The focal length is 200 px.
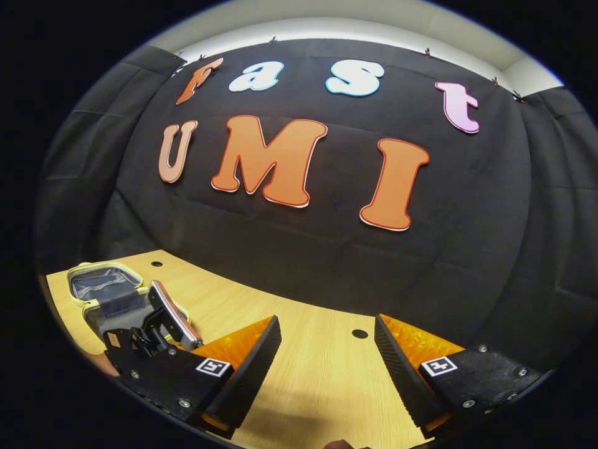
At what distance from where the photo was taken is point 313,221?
58.6cm

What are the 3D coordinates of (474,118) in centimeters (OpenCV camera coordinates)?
(58.4, -43.4, 39.2)

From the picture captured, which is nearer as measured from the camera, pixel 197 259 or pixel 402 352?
pixel 402 352

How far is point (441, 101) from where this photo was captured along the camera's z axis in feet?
1.364

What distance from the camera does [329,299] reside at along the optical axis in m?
0.632

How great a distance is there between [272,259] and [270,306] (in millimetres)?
184

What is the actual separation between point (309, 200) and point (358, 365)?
0.535 m

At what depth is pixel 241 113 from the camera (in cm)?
58.4

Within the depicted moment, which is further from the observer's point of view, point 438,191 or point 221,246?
point 221,246

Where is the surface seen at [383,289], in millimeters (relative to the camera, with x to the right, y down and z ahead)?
(266, 236, 573)

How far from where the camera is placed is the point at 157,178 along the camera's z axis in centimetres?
71.5

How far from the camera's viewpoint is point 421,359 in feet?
0.217

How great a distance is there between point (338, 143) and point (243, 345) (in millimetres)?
567

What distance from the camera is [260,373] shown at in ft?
0.281

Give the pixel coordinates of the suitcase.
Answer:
[102, 284]

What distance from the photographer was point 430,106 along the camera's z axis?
433 millimetres

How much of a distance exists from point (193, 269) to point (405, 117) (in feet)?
3.274

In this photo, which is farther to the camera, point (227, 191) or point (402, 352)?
point (227, 191)
